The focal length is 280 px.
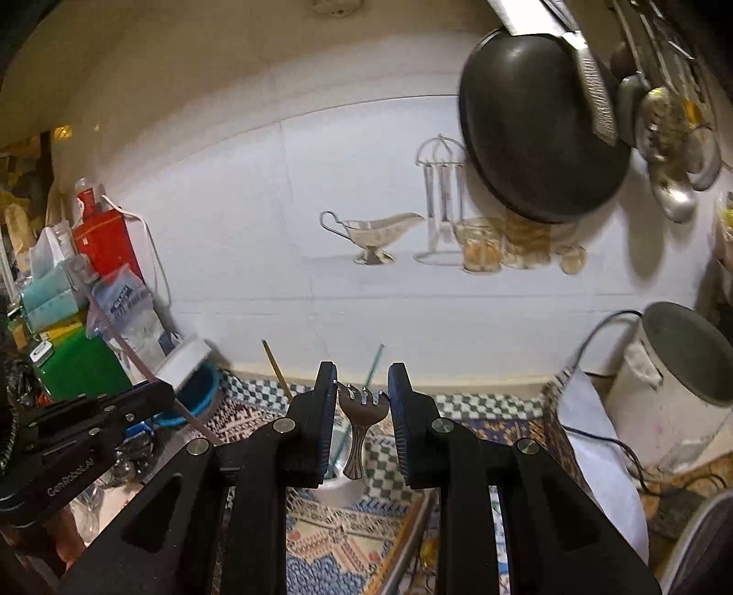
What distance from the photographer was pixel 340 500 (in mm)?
296

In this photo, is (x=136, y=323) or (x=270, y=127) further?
(x=136, y=323)

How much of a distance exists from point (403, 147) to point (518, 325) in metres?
0.295

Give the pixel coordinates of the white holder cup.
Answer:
(341, 481)

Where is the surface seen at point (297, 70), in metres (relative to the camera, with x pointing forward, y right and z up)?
(0.258, -0.076, 0.289)

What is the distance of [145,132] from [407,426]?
57.7 centimetres

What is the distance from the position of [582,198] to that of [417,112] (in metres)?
0.211

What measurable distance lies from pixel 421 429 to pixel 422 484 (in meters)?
0.019

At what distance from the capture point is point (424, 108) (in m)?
0.262

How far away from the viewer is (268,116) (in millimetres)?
297

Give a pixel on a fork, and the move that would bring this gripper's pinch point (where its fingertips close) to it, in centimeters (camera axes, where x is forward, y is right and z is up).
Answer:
(358, 424), offset (-1.5, -0.1, -1.6)

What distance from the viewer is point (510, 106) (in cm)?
18.2

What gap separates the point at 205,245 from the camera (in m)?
0.419

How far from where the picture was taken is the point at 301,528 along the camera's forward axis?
0.283 m

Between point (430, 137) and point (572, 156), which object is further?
point (430, 137)

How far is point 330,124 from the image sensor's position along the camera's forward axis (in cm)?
29.2

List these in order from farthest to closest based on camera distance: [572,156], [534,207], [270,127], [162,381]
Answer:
[270,127] > [534,207] > [572,156] > [162,381]

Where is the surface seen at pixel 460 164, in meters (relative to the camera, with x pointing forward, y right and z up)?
(0.287, 0.119, 0.161)

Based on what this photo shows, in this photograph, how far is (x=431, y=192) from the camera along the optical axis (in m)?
0.313
